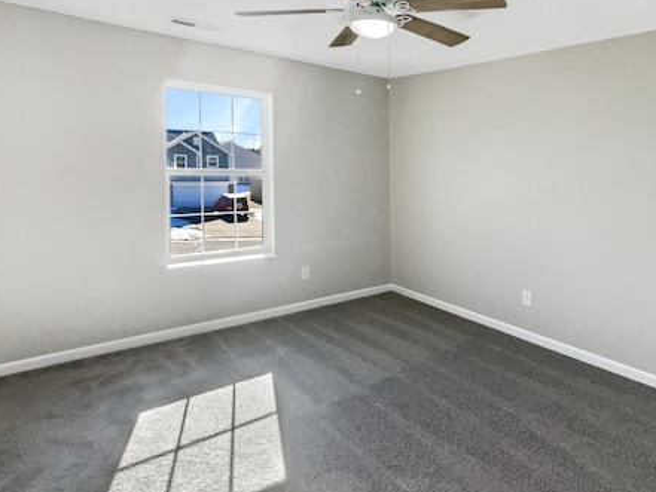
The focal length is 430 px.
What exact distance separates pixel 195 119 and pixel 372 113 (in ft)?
6.21

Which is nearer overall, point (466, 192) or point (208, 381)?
point (208, 381)

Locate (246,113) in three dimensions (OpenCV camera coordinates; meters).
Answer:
(-0.74, -1.23, 4.13)

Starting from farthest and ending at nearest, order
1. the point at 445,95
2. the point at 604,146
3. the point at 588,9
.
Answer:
the point at 445,95 > the point at 604,146 > the point at 588,9

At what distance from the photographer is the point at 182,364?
334cm

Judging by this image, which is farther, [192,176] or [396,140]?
[396,140]

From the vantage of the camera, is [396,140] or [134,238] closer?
[134,238]

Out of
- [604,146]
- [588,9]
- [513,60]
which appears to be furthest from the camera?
[513,60]

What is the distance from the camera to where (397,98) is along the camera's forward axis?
4768 millimetres

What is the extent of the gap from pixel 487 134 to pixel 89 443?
12.1 ft

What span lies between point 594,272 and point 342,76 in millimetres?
3057

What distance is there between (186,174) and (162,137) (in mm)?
372

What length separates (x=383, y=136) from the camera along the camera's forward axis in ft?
16.1

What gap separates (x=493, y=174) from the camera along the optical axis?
3.81 m

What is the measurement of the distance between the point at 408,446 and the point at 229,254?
2.52 m

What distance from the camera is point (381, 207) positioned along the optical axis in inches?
195

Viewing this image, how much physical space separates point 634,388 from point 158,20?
419cm

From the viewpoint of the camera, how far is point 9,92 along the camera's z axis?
3.10 metres

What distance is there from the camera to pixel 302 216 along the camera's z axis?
4.41 meters

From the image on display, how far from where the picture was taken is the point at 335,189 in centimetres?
459

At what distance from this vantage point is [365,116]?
471 centimetres

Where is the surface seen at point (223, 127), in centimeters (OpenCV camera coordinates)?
(-92, -108, 405)

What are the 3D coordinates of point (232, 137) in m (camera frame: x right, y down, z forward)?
(-0.85, -1.00, 4.09)
